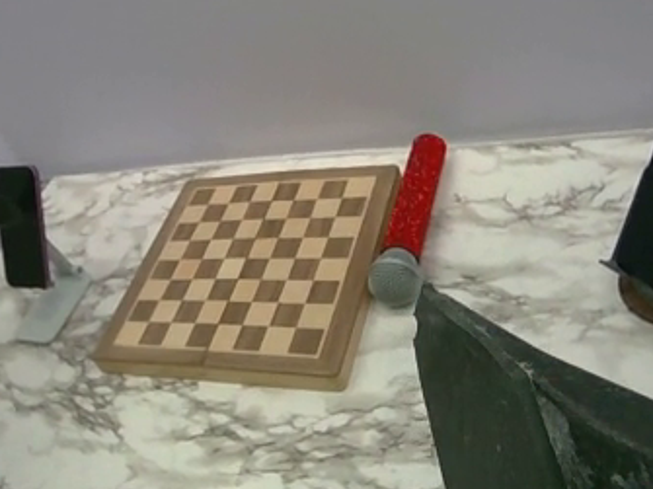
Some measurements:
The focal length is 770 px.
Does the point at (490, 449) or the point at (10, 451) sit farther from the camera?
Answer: point at (10, 451)
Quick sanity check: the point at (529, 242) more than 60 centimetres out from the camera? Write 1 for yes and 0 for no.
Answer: 1
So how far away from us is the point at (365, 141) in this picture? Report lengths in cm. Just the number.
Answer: 96.4
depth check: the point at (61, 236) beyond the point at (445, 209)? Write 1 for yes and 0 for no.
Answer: 1
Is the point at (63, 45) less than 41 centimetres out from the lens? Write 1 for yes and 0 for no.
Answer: 0
